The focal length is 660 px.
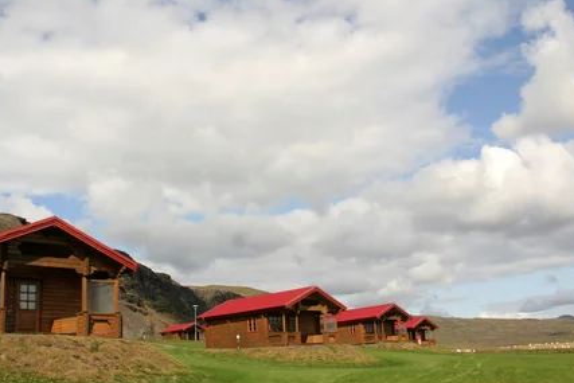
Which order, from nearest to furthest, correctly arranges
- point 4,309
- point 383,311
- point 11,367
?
point 11,367
point 4,309
point 383,311

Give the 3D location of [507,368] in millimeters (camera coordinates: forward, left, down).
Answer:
(28327, -9205, 7417)

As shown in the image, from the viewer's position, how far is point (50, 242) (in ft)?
102

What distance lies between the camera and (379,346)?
65.1 metres

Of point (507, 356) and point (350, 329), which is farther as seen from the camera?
point (350, 329)

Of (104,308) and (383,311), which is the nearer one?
(104,308)

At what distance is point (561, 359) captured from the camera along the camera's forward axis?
40.6 meters

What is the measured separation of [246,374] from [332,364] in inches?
365

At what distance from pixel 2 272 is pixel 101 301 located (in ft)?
17.4

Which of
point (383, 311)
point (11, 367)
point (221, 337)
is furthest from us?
point (383, 311)

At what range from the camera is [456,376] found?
1125 inches

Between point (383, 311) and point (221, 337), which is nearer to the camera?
point (221, 337)

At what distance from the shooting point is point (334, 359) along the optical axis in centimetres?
4049

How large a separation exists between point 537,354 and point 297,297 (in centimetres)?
1860

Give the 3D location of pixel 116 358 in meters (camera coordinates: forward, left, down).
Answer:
(27.34, 7.05, 6.88)

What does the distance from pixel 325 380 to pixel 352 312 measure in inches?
1944

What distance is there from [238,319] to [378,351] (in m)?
12.0

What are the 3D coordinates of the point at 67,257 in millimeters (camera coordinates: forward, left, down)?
(32068, 10682, 3218)

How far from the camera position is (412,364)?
39.6 m

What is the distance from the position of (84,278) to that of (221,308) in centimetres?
3060

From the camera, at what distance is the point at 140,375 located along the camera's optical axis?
26379 millimetres

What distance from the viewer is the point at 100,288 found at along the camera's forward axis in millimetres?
32825

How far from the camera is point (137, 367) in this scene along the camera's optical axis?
27225mm
